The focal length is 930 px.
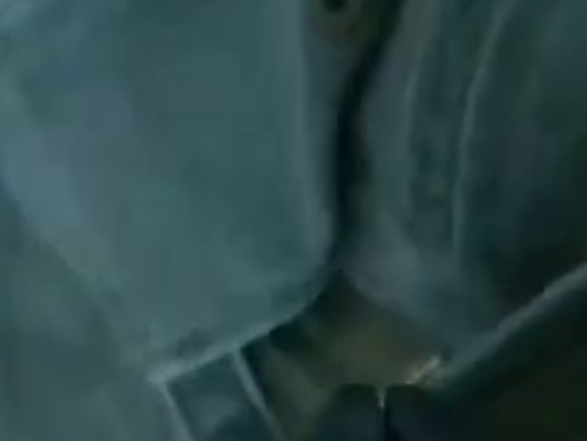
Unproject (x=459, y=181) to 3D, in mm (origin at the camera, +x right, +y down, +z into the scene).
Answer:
(28, -6, 155)

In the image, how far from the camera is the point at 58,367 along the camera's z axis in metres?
0.179

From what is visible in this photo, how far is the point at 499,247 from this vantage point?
0.154 meters

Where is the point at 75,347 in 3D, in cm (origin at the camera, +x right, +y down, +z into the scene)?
(-4.1, 2.5, 17.8)

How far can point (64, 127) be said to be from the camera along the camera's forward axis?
162 mm

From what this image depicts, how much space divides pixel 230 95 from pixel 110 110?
2.1cm

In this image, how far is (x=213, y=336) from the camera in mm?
162

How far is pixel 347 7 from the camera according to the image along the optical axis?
0.517 feet

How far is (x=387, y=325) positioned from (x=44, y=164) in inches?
2.60

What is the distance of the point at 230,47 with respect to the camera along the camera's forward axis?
0.161 m

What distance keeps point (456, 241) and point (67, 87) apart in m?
0.071

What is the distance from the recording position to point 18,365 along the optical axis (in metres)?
0.179

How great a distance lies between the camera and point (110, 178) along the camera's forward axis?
0.163m

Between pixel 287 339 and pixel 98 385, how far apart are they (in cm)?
4.0

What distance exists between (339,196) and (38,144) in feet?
0.173

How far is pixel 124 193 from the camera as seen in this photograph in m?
0.163

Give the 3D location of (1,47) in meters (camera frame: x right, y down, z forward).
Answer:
(-0.049, -0.029, 0.158)
